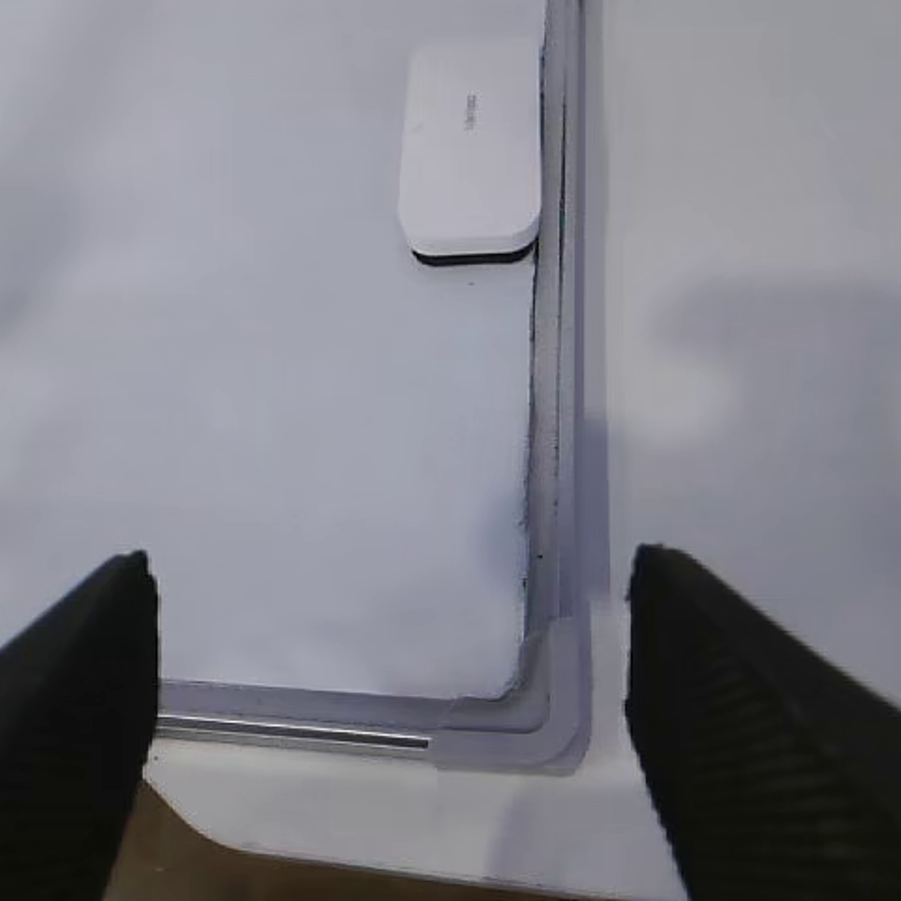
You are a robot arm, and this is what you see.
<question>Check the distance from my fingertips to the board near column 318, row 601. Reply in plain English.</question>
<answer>22.1 centimeters.</answer>
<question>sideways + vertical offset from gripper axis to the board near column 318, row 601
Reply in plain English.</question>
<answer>You'd move 2.3 centimeters to the left and 12.7 centimeters down.</answer>
